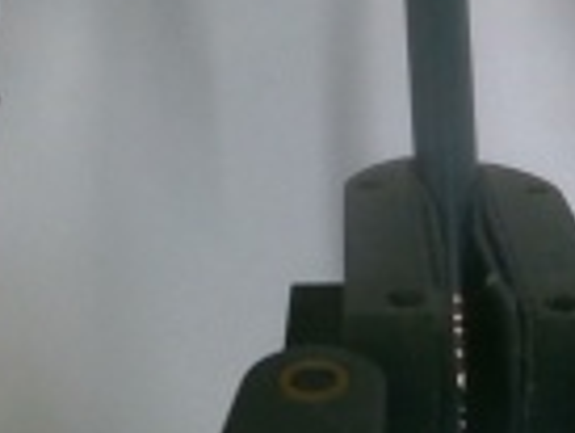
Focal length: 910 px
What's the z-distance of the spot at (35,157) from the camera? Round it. That's 0.20 metres.
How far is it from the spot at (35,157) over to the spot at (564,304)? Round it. Roughly 0.15 metres in a straight line.
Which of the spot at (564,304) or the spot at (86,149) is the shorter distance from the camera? The spot at (564,304).
